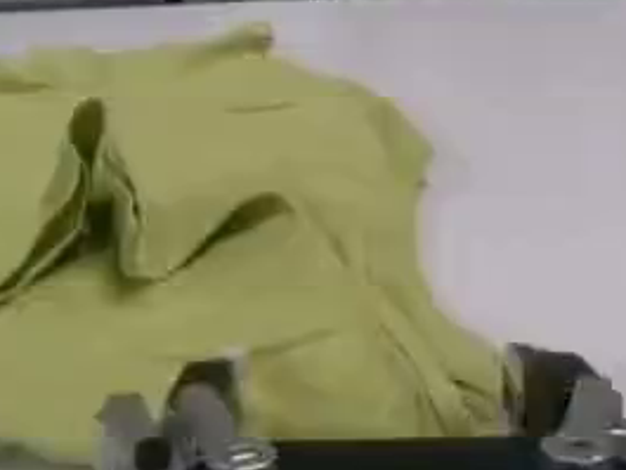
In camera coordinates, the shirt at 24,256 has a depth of twelve inches.
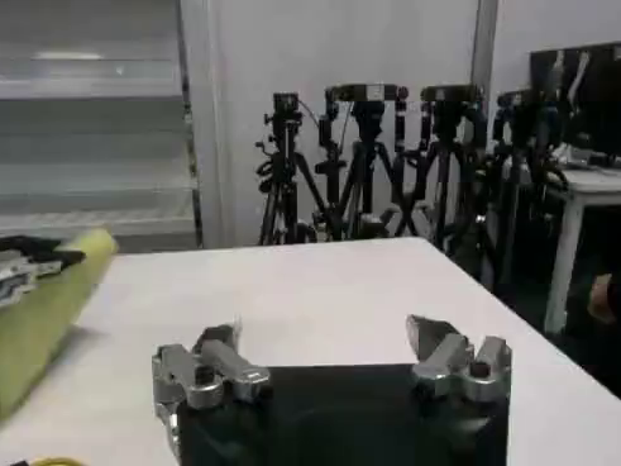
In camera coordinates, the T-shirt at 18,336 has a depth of fifteen inches.
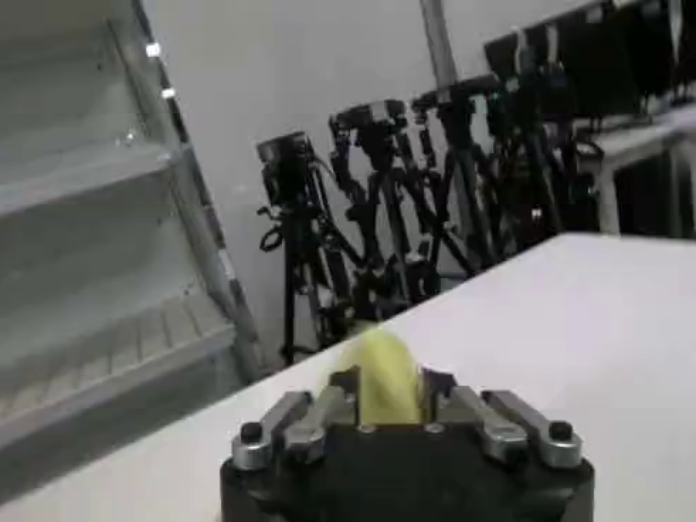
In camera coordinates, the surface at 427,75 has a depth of seventy-one inches.
